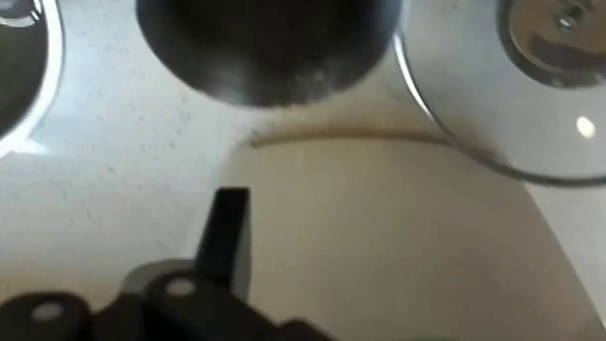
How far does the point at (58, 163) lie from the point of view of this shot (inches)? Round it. 18
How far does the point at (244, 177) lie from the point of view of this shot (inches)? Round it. 17
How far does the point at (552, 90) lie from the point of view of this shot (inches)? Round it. 15
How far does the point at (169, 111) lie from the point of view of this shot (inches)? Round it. 17
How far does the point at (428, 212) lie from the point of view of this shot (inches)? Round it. 15
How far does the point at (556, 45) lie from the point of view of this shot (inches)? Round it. 14
